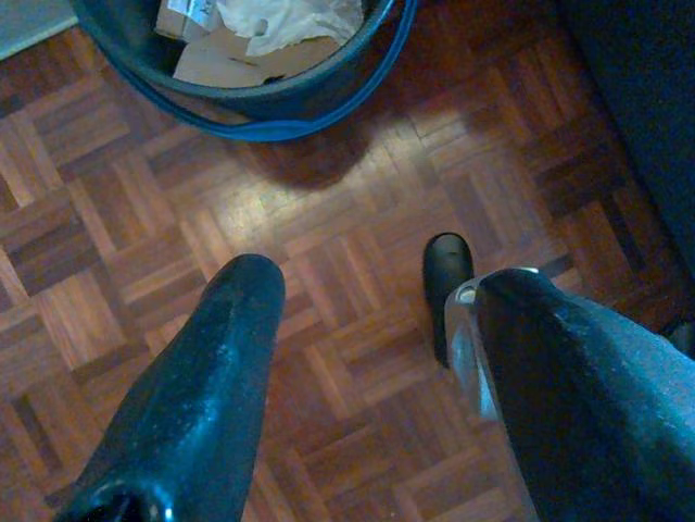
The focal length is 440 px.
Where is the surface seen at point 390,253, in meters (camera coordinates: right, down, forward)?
(0.061, -0.010, 0.631)

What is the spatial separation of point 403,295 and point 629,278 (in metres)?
0.33

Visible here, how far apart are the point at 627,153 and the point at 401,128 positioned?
32.4cm

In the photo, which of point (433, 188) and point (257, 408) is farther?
point (433, 188)

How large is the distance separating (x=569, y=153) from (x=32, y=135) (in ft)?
2.52

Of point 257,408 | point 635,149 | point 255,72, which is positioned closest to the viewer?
point 257,408

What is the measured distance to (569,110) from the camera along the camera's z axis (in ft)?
2.03

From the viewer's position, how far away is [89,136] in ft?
2.07

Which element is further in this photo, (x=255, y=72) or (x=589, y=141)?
(x=589, y=141)

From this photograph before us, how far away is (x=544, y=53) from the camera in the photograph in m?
0.62

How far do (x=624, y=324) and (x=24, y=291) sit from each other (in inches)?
30.50

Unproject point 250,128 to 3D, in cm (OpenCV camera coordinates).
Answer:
(-9.9, -13.5, 45.2)

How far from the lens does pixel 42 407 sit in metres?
0.65

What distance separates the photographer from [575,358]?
0.06 m

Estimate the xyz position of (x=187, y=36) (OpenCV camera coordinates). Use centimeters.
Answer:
(-17.3, -24.4, 47.9)

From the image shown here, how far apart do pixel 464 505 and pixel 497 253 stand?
37.0cm

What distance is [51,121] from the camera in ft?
2.07

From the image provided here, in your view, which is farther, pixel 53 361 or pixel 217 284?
pixel 53 361

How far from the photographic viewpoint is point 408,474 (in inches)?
25.34

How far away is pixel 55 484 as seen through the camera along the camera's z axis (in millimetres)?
656

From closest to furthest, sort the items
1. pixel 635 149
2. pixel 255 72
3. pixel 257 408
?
pixel 257 408 → pixel 255 72 → pixel 635 149

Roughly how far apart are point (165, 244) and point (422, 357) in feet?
1.32

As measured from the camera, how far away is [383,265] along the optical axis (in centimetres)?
63.2
